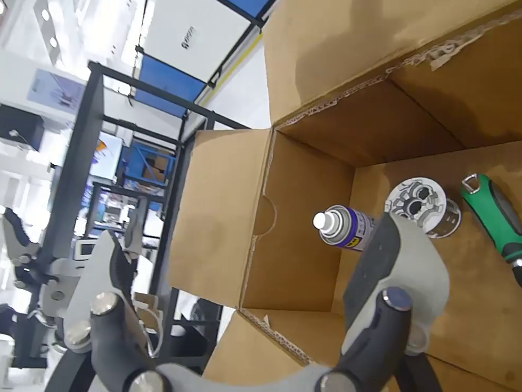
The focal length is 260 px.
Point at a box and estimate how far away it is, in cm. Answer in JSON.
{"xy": [446, 53], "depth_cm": 15.3}
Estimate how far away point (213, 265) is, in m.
0.321
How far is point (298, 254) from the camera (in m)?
0.336
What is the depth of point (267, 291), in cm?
31.3
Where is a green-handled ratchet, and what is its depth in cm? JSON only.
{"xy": [476, 193], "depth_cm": 22.7}
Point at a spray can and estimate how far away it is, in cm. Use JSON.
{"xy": [344, 227], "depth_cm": 25.6}
